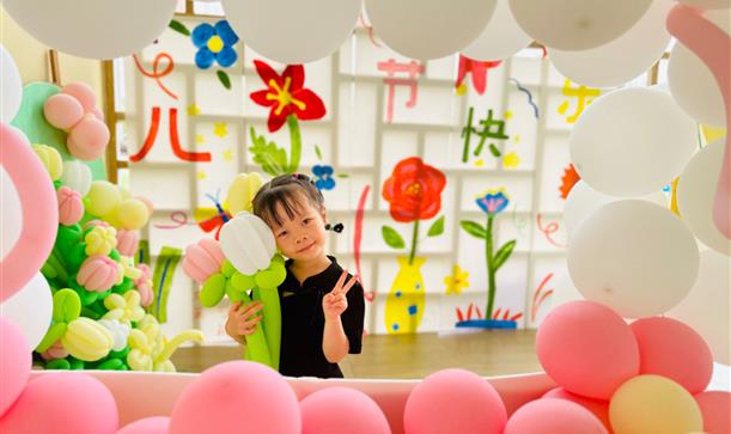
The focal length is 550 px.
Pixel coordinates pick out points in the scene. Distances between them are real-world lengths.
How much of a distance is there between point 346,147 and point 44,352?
206 cm

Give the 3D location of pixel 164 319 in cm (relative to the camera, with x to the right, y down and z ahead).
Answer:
(-120, 62, 330)

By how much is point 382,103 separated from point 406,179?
501mm

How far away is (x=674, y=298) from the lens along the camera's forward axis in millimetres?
861

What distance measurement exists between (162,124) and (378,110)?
128 centimetres

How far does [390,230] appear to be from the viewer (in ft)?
11.6

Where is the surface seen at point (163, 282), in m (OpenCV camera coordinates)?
(-1.20, 0.39, 3.28)

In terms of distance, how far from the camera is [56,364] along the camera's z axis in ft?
5.82

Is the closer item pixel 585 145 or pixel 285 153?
pixel 585 145

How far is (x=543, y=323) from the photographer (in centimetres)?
91

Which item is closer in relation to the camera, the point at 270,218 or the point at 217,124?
the point at 270,218

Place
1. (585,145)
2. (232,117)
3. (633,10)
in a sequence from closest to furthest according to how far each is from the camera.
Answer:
(633,10) < (585,145) < (232,117)

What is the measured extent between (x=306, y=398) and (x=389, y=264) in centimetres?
275

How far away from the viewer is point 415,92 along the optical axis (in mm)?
3422

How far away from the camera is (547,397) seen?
35.5 inches

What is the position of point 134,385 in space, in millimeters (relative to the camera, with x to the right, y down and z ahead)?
(-376, 275, 897)

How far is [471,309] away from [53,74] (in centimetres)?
273

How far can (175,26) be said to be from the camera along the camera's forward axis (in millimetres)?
3090

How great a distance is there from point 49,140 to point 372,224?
1906 mm

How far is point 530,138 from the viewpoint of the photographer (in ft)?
11.8

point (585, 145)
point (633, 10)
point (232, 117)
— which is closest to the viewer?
point (633, 10)

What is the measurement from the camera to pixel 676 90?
0.83 m

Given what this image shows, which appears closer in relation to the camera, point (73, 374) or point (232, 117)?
point (73, 374)
